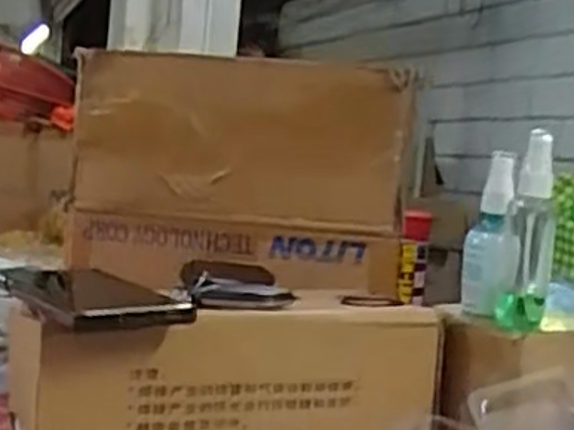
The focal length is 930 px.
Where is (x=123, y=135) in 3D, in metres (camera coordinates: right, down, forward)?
(-0.164, -0.080, 0.935)

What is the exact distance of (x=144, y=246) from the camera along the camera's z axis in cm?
91.3

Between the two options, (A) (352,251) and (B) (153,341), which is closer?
(B) (153,341)

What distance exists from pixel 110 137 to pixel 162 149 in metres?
0.054

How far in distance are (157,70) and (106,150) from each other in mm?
94

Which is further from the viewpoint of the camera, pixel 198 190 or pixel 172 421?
pixel 198 190

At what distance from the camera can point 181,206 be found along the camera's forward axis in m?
0.902

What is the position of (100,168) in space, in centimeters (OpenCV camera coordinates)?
(-18.5, -4.6, 92.2)

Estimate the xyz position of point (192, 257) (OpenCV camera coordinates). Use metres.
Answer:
(-0.091, 0.041, 0.893)

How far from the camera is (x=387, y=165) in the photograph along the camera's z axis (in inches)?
35.18

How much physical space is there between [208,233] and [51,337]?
13.21 inches

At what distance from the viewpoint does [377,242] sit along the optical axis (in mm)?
878

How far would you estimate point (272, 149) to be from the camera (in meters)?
0.952

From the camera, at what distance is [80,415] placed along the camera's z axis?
58.0 cm

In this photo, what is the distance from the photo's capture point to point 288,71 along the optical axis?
865mm

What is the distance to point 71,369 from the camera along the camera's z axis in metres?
0.580

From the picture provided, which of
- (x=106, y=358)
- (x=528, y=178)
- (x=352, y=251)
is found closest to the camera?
(x=106, y=358)

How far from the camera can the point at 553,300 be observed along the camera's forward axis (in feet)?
2.306

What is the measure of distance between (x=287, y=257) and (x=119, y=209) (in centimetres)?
17.6

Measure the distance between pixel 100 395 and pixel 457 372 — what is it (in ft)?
0.825

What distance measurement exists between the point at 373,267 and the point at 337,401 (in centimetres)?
26.6

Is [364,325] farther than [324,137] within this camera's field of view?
No

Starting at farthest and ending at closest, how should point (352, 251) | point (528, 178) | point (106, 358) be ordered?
point (352, 251)
point (528, 178)
point (106, 358)
